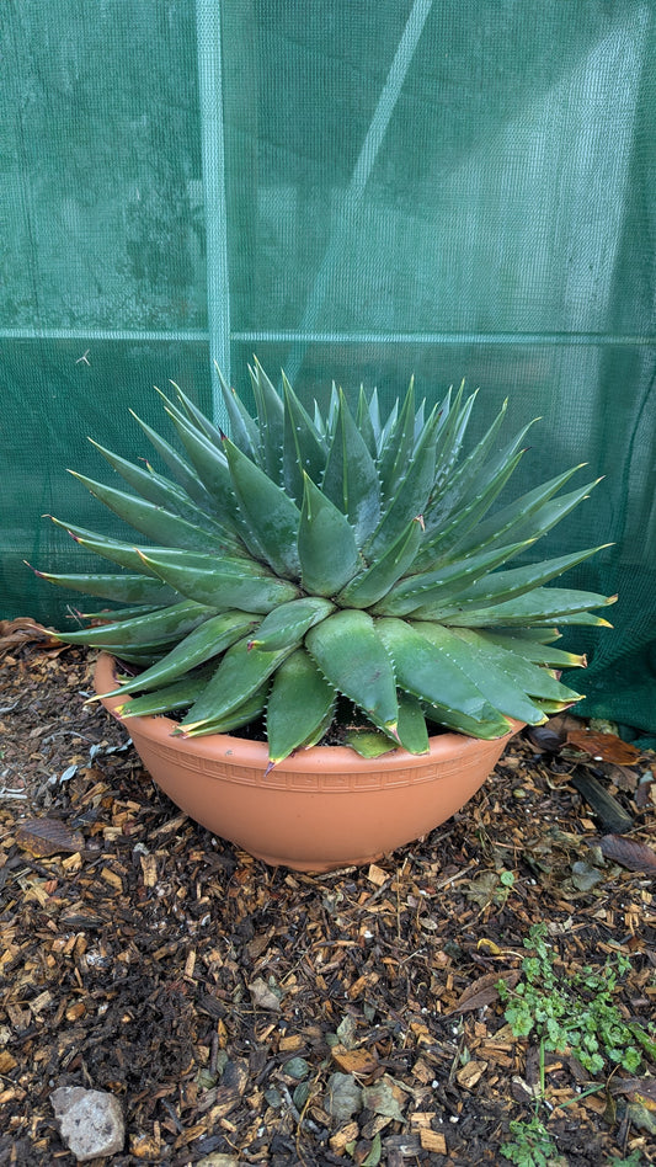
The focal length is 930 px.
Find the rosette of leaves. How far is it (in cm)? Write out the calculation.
Location: (335, 574)
Edges: (40, 574), (606, 598)
Apparent size = √((606 - 40)² + (598 - 574)²) = 567 px
True size ≈ 53.1 cm
Distance = focal length · true size / apparent size = 930 · 53.1 / 567 = 87.1 cm
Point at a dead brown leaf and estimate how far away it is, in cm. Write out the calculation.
Location: (485, 990)
Edges: (451, 1011), (518, 969)
Apparent size = √((518 - 451)² + (1011 - 969)²) = 79 px
True size ≈ 7.8 cm
Distance = focal length · true size / apparent size = 930 · 7.8 / 79 = 91.8 cm
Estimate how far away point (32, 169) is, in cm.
135.4
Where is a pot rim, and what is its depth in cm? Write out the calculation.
Location: (261, 747)
Edges: (102, 703), (508, 740)
Apparent size = √((508 - 102)² + (740 - 703)²) = 408 px
True size ≈ 37.0 cm
Distance = focal length · true size / apparent size = 930 · 37.0 / 408 = 84.3 cm
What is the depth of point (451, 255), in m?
1.36
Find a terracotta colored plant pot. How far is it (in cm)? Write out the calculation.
Location: (309, 790)
Edges: (147, 768), (460, 805)
Apparent size = √((460 - 147)² + (805 - 768)²) = 315 px
True size ≈ 30.3 cm
Distance = focal length · true size / apparent size = 930 · 30.3 / 315 = 89.5 cm
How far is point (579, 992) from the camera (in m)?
0.92
